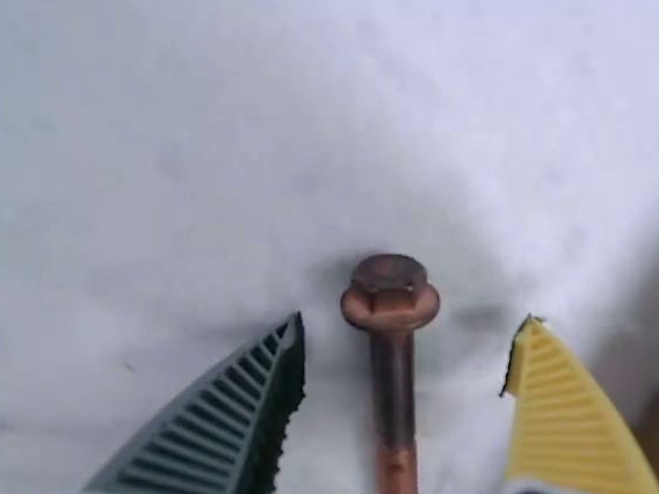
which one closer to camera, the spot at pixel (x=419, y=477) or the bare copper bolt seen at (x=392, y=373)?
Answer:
The bare copper bolt seen at (x=392, y=373)
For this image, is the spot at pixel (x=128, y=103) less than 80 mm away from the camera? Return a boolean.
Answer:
False
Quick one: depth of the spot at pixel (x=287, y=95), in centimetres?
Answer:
10.9 cm
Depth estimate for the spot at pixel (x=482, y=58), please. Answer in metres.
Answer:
0.111 m
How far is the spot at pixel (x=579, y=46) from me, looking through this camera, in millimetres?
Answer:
112 mm
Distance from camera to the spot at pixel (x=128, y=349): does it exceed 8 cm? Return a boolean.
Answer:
True
